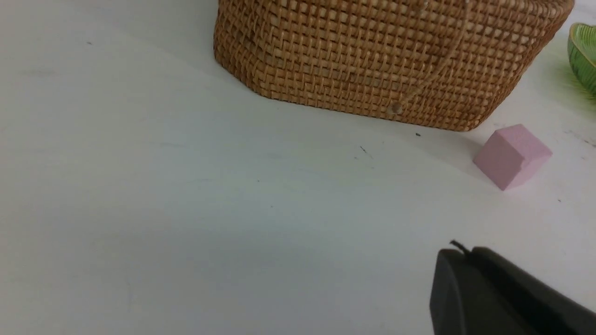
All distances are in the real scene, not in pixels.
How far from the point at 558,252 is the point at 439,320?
24.9cm

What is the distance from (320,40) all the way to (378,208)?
12.2 cm

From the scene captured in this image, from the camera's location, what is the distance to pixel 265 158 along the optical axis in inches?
10.74

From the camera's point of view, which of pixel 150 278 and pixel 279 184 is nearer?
pixel 150 278

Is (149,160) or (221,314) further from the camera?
(149,160)

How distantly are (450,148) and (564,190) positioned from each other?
0.378 feet

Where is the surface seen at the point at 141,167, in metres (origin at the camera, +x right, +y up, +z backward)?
(-0.089, 0.003, -0.234)

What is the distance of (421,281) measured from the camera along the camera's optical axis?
9.60 inches

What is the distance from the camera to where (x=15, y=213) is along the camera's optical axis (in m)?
0.191

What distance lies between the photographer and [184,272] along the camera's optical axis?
0.653 feet

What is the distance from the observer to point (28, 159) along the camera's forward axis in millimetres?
213

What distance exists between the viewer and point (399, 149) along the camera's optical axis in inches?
13.02

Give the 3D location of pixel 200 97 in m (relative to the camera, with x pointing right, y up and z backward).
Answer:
(-0.070, 0.053, -0.294)

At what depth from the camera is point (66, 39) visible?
28.9 centimetres

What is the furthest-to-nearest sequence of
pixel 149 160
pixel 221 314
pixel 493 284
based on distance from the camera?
pixel 149 160
pixel 221 314
pixel 493 284

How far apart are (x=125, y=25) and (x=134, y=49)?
1.27 inches

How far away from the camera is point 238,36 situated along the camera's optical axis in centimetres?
30.9

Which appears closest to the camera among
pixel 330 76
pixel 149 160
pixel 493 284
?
pixel 493 284

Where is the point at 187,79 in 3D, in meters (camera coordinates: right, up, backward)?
(-0.082, 0.067, -0.304)

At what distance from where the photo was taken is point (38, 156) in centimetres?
21.7

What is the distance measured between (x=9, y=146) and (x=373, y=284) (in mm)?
203

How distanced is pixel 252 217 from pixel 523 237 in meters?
0.202

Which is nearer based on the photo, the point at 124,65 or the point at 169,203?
the point at 169,203
